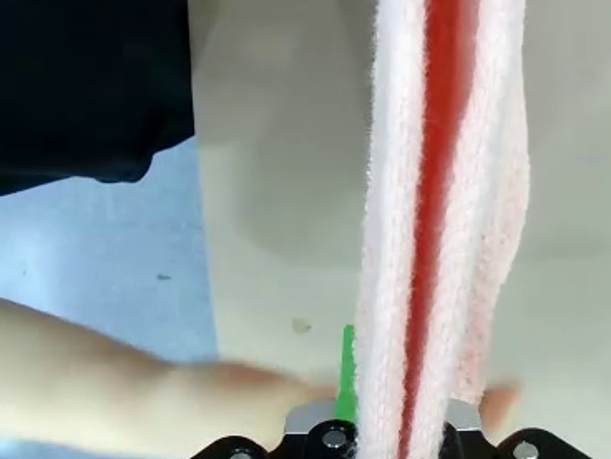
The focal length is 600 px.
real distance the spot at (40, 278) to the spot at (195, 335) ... 65.8 centimetres
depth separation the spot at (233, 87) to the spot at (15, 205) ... 141.0 centimetres
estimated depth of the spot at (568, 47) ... 44.9 centimetres
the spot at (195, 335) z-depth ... 184.0 centimetres
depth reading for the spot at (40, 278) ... 203.5 centimetres
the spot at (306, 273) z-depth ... 59.8 centimetres
